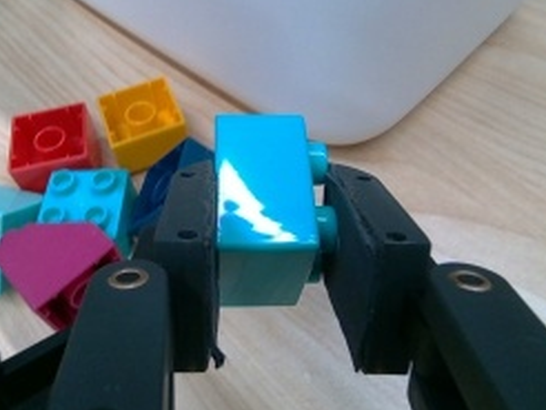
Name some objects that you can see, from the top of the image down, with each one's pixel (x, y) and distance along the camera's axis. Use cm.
yellow toy brick: [145, 120], 20.0 cm
red toy brick: [45, 142], 20.3 cm
turquoise toy brick: [105, 198], 18.0 cm
blue toy brick: [149, 202], 18.5 cm
turquoise toy brick: [271, 231], 10.9 cm

